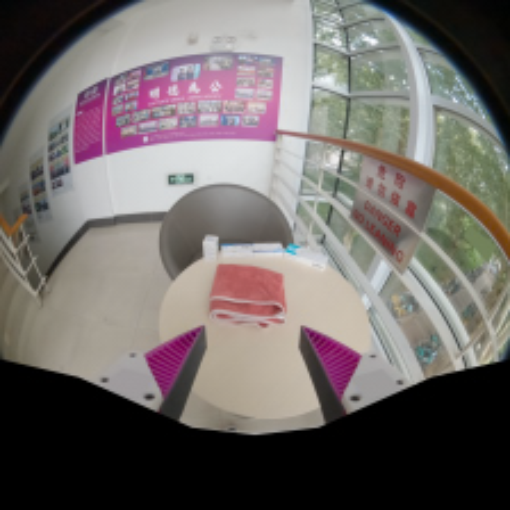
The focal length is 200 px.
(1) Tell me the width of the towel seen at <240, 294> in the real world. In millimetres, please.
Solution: 179 mm
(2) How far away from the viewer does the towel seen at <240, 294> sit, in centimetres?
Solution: 49.8 cm
